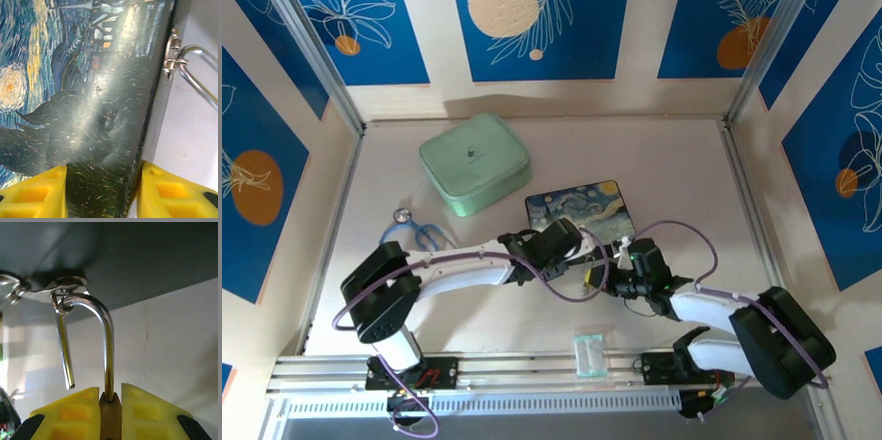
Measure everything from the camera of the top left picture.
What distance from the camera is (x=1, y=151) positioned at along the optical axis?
11.0 cm

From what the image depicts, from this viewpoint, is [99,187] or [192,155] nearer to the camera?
[99,187]

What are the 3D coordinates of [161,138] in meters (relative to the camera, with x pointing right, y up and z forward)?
(0.045, -0.025, 0.154)

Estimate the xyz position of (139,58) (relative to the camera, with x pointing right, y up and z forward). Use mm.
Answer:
(13, 22, 78)

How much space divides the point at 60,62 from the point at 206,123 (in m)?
0.119

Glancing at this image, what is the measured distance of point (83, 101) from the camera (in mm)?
86

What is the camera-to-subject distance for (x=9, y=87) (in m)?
0.106

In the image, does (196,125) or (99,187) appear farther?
(196,125)

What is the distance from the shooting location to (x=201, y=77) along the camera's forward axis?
14.5 cm

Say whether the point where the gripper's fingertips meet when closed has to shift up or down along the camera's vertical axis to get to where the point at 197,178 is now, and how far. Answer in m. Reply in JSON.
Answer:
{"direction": "down", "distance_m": 0.020}

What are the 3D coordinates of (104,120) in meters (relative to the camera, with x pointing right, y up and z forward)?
(-0.002, -0.005, 0.082)

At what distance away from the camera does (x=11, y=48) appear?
10.5 centimetres

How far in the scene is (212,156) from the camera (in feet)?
0.458

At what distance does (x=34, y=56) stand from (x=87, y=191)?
0.255 feet

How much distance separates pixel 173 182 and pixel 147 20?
2.66 inches

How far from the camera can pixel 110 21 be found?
0.081m

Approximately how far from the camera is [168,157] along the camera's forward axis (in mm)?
151

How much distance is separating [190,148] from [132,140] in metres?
0.088

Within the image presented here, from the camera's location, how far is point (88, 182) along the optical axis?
0.085 meters

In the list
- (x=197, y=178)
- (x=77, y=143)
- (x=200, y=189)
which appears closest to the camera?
(x=200, y=189)

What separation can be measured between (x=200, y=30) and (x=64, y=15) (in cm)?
11.4

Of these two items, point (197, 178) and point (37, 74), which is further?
point (197, 178)

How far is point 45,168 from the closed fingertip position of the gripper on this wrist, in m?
0.032

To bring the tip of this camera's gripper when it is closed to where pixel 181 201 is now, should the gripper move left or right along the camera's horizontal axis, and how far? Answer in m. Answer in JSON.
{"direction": "right", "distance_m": 0.027}

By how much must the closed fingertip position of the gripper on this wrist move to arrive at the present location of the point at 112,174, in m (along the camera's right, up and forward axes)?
(0.005, 0.005, -0.012)

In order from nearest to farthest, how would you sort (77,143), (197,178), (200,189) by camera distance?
(200,189) → (77,143) → (197,178)
